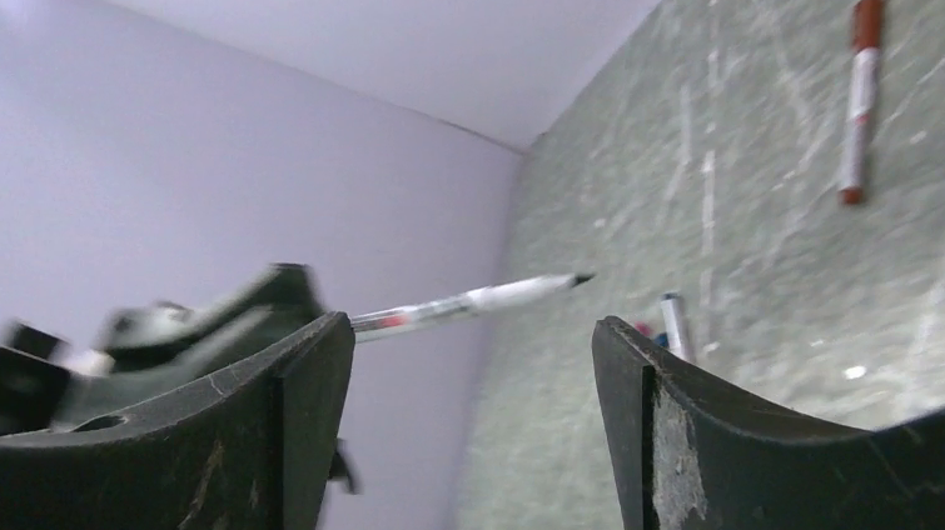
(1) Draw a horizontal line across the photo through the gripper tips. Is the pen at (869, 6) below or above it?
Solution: The pen at (869, 6) appears above the gripper tips in the photo.
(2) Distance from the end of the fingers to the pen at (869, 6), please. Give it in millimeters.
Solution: It's 355 mm.
